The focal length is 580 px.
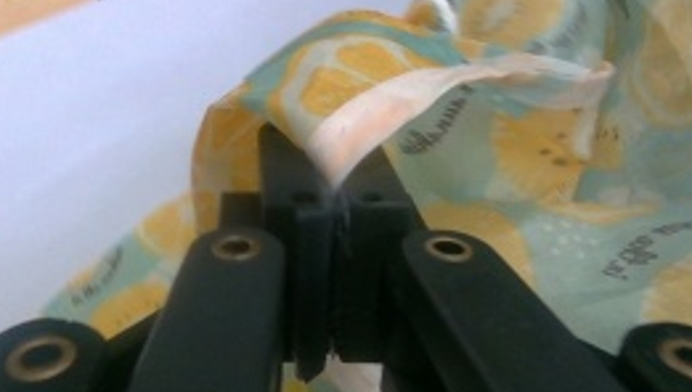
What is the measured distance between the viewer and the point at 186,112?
345 mm

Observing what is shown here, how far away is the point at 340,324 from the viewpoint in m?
0.091

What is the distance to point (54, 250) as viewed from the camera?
26.1 cm

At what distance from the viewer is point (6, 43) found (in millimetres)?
339

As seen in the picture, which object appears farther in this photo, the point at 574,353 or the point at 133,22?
the point at 133,22

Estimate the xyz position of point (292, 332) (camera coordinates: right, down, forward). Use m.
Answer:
(-0.009, 0.022, 0.090)

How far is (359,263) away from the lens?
0.090 meters

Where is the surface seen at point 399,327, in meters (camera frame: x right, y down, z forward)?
(0.008, 0.019, 0.086)

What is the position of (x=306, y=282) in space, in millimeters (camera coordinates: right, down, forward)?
(-6, 13, 88)

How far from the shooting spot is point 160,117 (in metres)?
0.335

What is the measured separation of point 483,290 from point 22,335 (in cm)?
5.6

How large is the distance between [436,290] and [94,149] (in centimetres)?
27.8

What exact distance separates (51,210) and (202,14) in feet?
0.651

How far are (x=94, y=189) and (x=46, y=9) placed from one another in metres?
0.182

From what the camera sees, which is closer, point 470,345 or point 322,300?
point 470,345

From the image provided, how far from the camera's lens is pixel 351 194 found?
0.092m

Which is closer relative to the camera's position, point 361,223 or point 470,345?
point 470,345

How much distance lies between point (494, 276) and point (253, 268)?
3.1cm

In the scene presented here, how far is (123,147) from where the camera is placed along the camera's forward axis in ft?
1.024

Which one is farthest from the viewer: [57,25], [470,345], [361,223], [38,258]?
[57,25]

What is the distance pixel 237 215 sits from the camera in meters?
0.095

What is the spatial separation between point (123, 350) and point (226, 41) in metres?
0.361

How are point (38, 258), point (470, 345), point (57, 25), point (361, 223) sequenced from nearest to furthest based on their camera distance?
1. point (470, 345)
2. point (361, 223)
3. point (38, 258)
4. point (57, 25)
